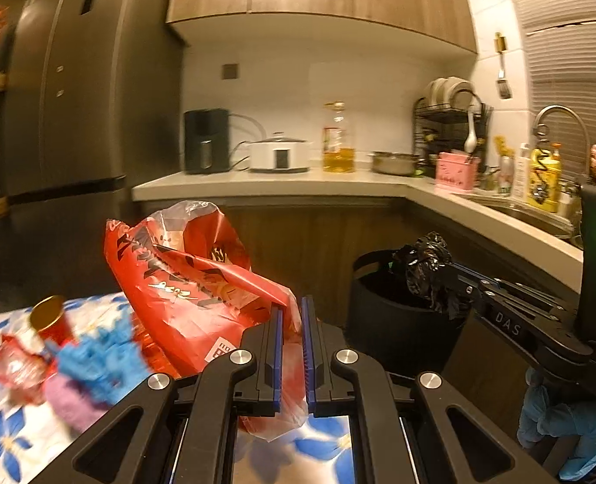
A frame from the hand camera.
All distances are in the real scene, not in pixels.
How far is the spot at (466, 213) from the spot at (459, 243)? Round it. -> around 4 inches
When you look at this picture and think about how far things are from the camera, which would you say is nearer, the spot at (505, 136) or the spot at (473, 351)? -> the spot at (473, 351)
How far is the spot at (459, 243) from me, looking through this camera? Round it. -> around 25 inches
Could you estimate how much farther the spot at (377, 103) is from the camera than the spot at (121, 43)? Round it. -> around 31 inches
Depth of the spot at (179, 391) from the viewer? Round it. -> around 3 inches
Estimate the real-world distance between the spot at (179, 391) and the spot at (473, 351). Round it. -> around 28 inches
